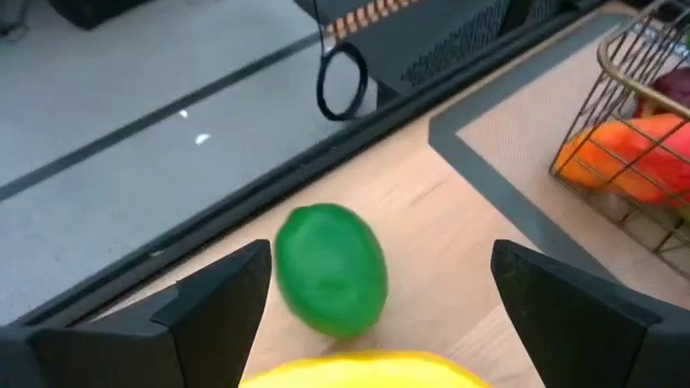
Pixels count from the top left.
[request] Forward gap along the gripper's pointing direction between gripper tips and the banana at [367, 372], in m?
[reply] About 0.049 m, forward only.
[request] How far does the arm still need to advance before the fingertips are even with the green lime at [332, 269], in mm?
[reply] Around 71 mm to go.
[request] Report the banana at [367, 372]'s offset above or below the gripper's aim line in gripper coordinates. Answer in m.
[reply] The up/down move of the end effector in its own frame that lines it up with the banana at [367, 372] is 0.099 m down.
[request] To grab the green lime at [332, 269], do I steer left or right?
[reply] The green lime at [332, 269]? left.
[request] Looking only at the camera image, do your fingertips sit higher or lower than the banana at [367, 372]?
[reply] In the camera image, the fingertips appear higher than the banana at [367, 372].
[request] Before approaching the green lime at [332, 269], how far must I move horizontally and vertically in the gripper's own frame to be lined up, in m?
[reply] Go 0.019 m to the left and 0.048 m down.
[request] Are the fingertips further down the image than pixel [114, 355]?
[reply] No.
